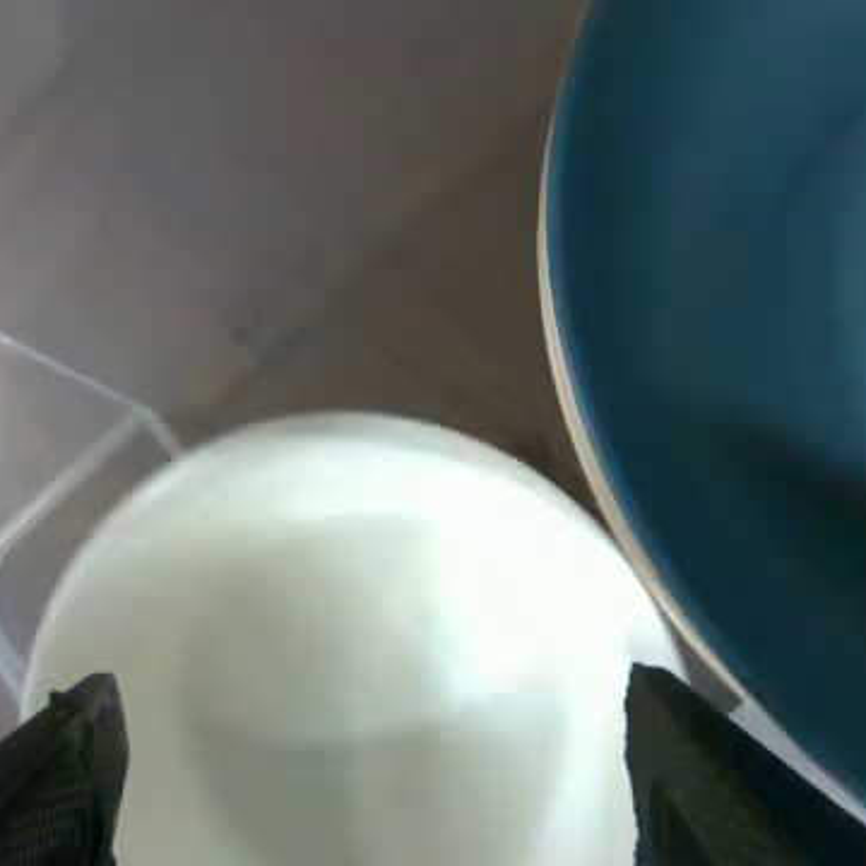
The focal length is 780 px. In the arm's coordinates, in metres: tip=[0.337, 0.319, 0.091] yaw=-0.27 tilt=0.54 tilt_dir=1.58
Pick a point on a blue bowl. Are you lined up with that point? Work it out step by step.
Blue bowl: pixel (840, 167)
Going straight down, the gripper lands at: (419, 616)
Error right in the picture ~ 0.086 m
Error up in the picture ~ 0.093 m
Picture right, in the arm's axes = (cos(yaw), sin(yaw)) = (cos(-0.27), sin(-0.27)) = (0.964, -0.267)
Picture up, in the arm's axes = (-sin(yaw), cos(yaw)) = (0.267, 0.964)
Move = error right * picture right + error up * picture up = 0.086 * (0.964, -0.267) + 0.093 * (0.267, 0.964) = (0.108, 0.067) m
Goal = tip + move = (0.337, 0.319) + (0.108, 0.067) = (0.445, 0.386) m
Length of the move = sqrt(0.108**2 + 0.067**2) = 0.127 m
Lined up (within 0.02 m)? 0.127 >= 0.02, so no
